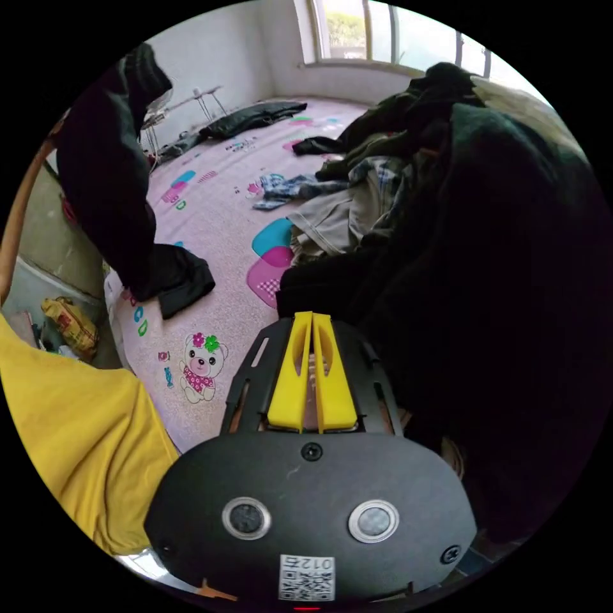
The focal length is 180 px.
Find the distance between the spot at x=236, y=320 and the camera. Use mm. It's about 330 mm away.
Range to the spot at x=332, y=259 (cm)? Depth: 26.4 cm.
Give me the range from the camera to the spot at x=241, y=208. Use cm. I'd say 42.1 cm.
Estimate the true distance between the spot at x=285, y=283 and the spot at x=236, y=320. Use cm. Roughly 12.2 cm in a straight line.
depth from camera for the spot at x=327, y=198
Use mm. About 331 mm from the camera.
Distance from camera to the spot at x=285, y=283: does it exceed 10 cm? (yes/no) yes
